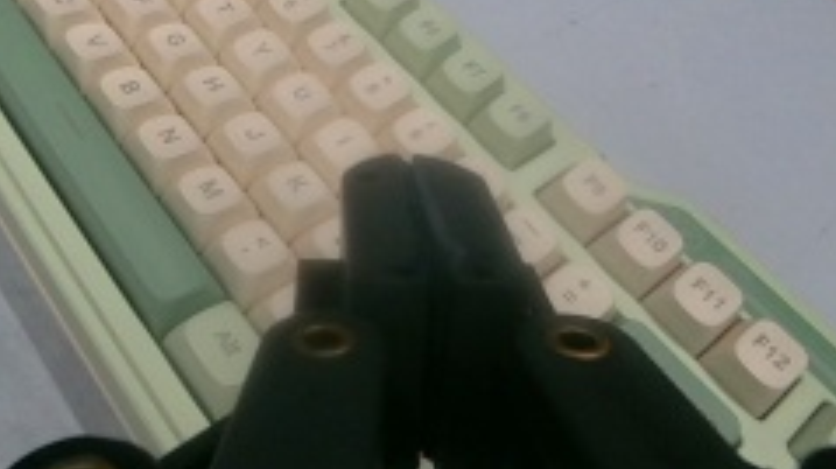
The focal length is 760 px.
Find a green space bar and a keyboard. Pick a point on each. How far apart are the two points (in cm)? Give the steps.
Green space bar: pixel (169, 285), depth ≈ 16.5 cm
Keyboard: pixel (173, 50), depth ≈ 20.6 cm
Gap across the image ≈ 5.9 cm
Depth gap = 20.6 - 16.5 = 4.1 cm
Distance = √(gap across the image² + depth gap²) = √(5.9² + 4.1²) = 7.2 cm
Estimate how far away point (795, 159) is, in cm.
28.5
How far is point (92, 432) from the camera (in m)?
0.171
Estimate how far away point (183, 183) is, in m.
0.181
